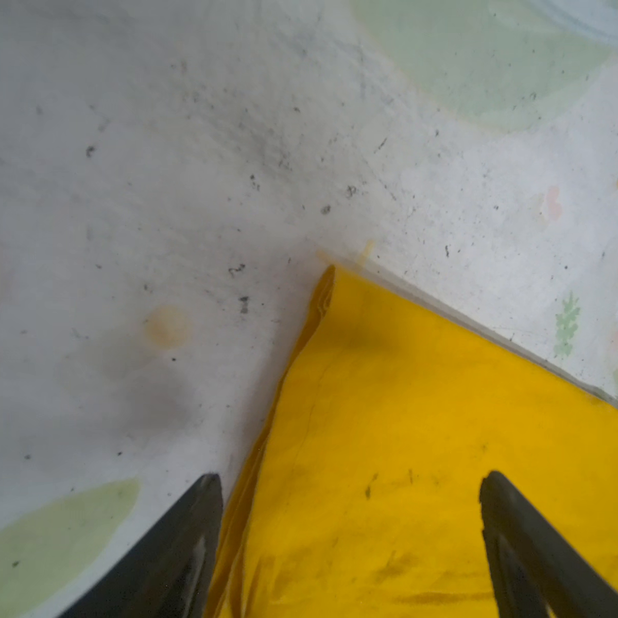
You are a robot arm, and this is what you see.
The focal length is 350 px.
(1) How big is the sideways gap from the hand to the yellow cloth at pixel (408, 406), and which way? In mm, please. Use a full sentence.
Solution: To line the gripper up with the yellow cloth at pixel (408, 406), it needs to move 25mm right.
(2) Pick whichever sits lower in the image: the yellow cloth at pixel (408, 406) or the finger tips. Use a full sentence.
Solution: The finger tips are lower in the image.
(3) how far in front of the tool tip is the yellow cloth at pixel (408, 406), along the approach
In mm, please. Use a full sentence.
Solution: Only counting the approach direction, the yellow cloth at pixel (408, 406) is forward of the fingertip plane by 52mm.
